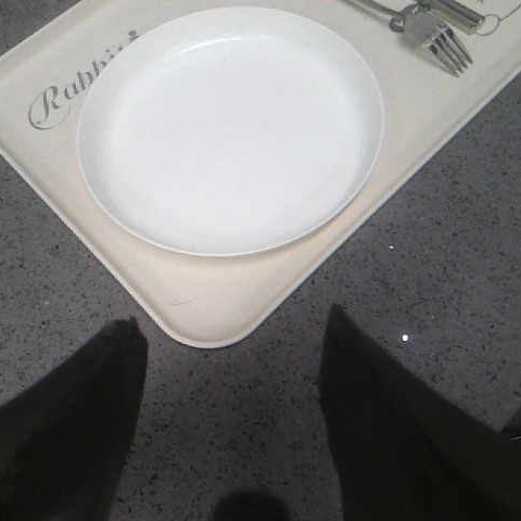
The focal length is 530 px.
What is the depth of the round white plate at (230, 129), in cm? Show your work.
Physical size ~ 18.4 cm
Opposite edges: (81, 168), (378, 94)
Size in the image = sqrt((378 - 81)**2 + (168 - 94)**2) = 306 px
Distance from the camera = focal length * physical size / size in the image = 530 * 18.4 / 306 = 31.9 cm
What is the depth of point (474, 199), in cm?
30.3
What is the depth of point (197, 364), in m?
0.277
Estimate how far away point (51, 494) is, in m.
0.077
